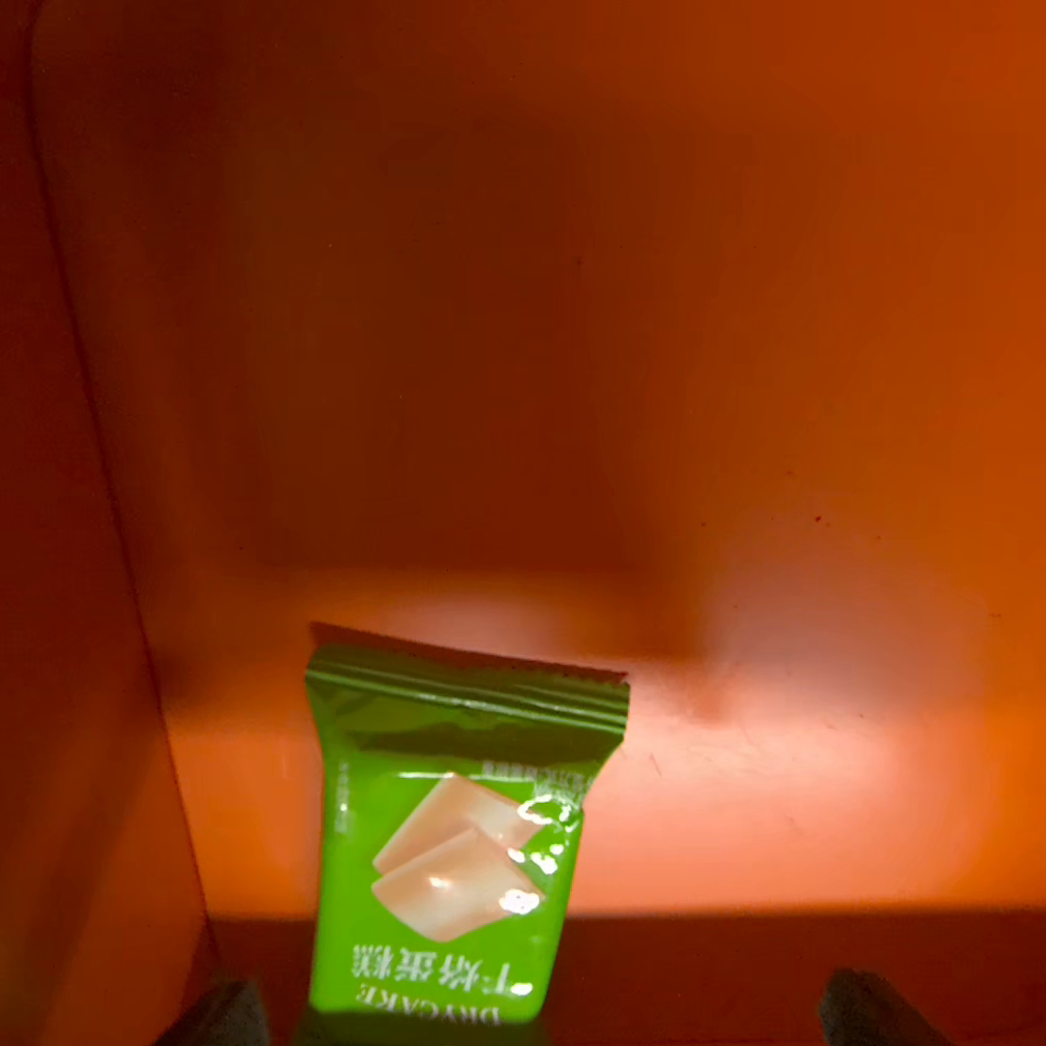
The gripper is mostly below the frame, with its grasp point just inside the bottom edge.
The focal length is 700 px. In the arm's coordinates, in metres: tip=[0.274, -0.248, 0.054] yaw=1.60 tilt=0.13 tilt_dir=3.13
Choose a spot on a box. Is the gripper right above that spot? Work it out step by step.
Box: at (904, 375)
Where the gripper would land: (546, 877)
Offset right in the picture ≈ 0.055 m
Offset up in the picture ≈ 0.075 m
Picture right, in the arm's axes = (cos(yaw), sin(yaw)) = (cos(1.60), sin(1.60)) = (-0.029, 1.000)
Picture up, in the arm's axes = (-sin(yaw), cos(yaw)) = (-1.000, -0.029)
Move = offset right × picture right + offset up × picture up = 0.055 × (-0.029, 1.000) + 0.075 × (-1.000, -0.029) = (-0.077, 0.053) m
New position = tip + move = (0.274, -0.248) + (-0.077, 0.053) = (0.197, -0.195) m
Length of the move = √((-0.077)² + 0.053²) = 0.093 m
Lined up (within 0.02 m)? 0.093 ≥ 0.02, so no
